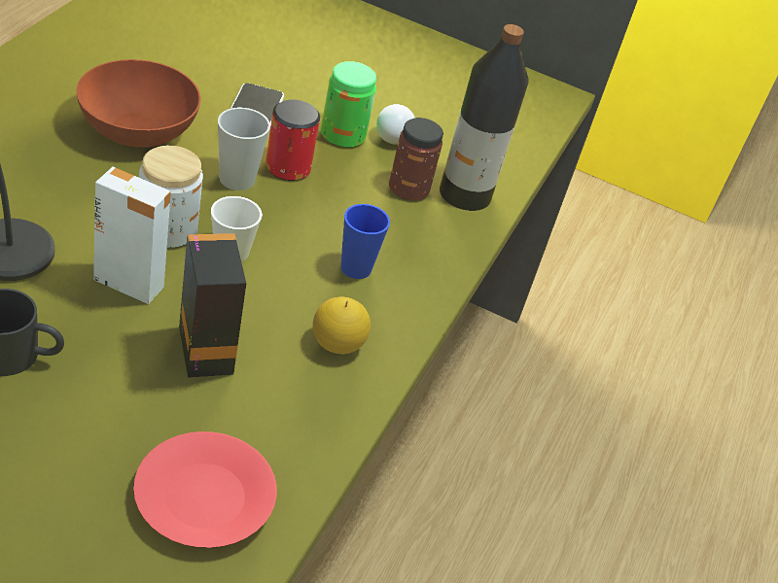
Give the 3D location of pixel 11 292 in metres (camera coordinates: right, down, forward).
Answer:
(-0.478, 0.002, 1.471)

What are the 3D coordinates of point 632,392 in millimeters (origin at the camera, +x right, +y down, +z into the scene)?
(531, 220, 2536)

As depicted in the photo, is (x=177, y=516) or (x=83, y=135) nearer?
(x=177, y=516)

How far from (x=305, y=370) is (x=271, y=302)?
0.134m

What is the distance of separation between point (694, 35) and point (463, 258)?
1.263 meters

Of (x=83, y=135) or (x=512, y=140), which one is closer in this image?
(x=83, y=135)

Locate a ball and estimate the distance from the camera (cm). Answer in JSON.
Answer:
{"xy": [393, 122], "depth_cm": 192.8}

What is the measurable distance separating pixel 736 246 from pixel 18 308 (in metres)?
2.036

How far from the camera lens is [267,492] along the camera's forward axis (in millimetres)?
1390

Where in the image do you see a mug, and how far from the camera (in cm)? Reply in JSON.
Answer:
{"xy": [23, 340], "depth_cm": 143.9}

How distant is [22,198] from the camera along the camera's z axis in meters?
1.707

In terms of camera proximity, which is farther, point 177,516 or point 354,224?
point 354,224

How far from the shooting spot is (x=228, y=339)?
1485 mm

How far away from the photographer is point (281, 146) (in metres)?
1.805

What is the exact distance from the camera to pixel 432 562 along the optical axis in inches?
83.53

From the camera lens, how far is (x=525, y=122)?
6.882 feet

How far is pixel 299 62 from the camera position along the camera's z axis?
210.3cm

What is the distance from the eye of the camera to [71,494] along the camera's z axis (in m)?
1.357

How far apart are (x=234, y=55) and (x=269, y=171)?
0.337 m
